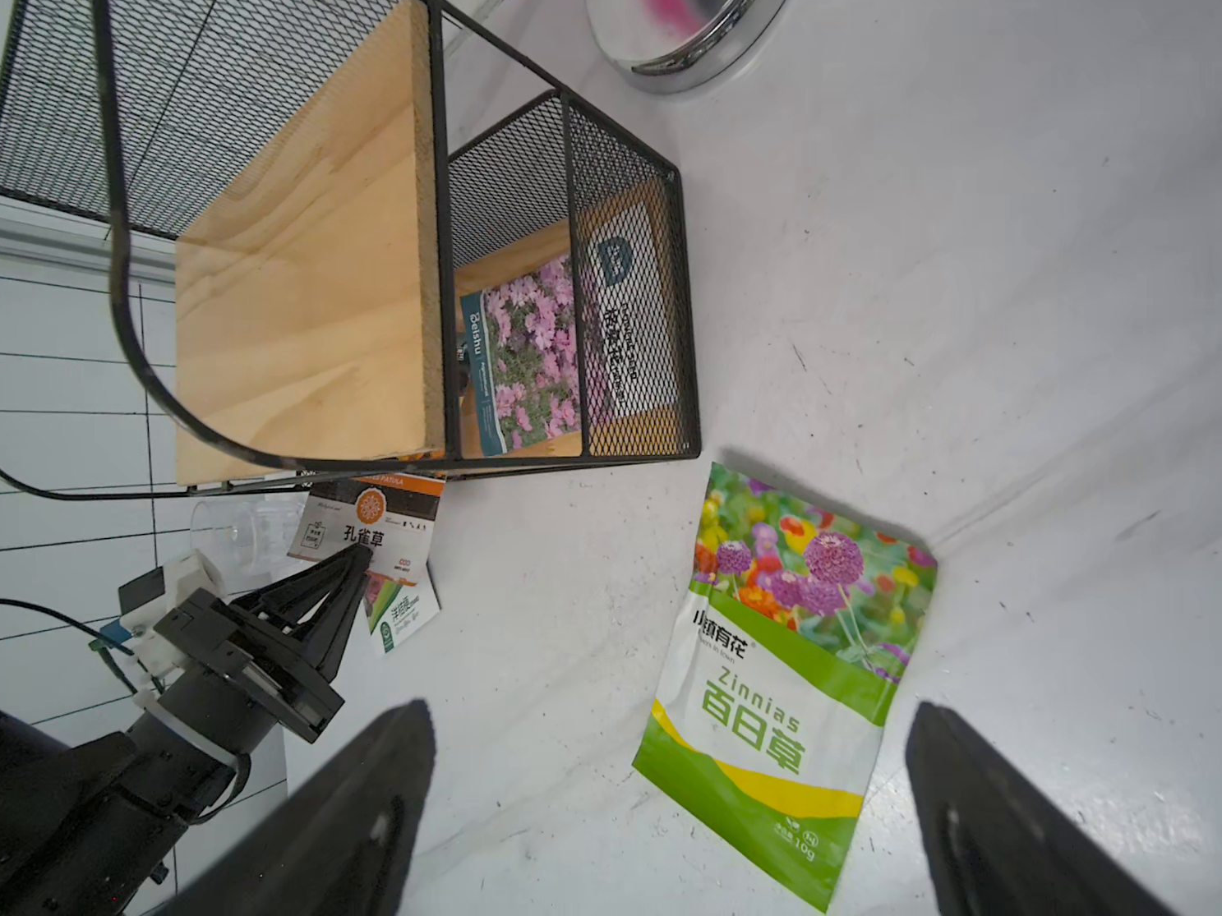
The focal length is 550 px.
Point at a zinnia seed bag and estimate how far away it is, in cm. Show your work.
Location: (796, 630)
Endpoints: (721, 836), (828, 512)
Size in the image = √((828 − 721)² + (836 − 512)²) = 341 px
Actual size ≈ 17.8 cm
Depth = focal length × actual size ÷ size in the image = 550 × 17.8 ÷ 341 = 28.7 cm
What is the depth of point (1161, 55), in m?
0.202
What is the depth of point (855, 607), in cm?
25.7
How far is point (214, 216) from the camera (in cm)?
30.7
